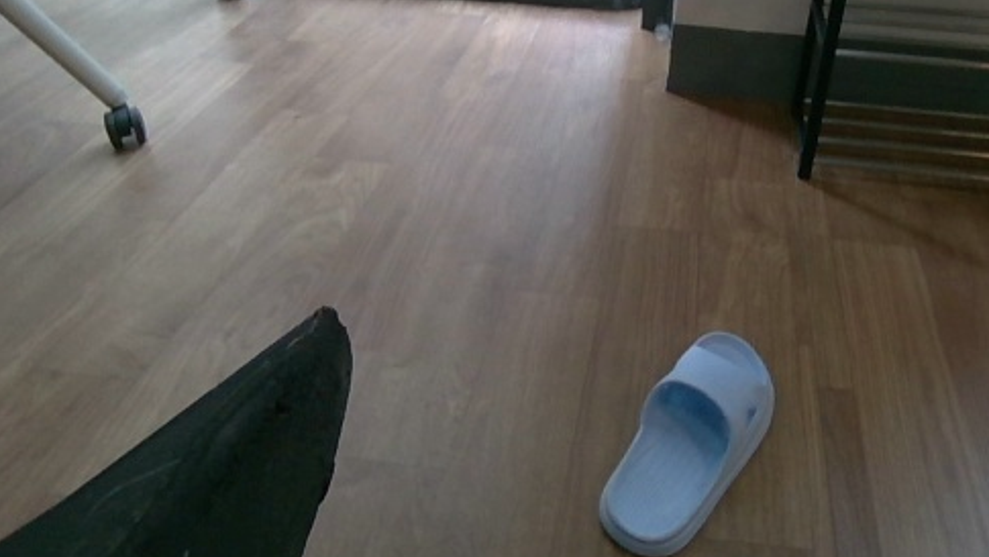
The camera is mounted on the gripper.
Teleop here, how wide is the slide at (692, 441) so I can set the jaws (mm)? around 90 millimetres
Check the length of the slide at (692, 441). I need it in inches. around 8 inches
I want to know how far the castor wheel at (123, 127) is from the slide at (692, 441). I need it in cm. around 88 centimetres
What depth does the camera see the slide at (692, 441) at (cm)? around 66 centimetres
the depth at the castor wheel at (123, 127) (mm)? around 1092 millimetres
